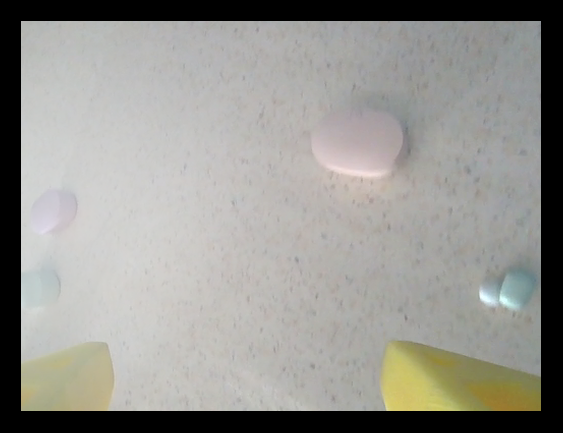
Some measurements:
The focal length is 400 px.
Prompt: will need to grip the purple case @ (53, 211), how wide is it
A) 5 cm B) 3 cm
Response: A

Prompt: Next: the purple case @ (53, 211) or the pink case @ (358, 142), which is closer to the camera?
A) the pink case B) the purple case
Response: A

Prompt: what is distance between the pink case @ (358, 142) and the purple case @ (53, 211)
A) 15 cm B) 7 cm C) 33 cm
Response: C

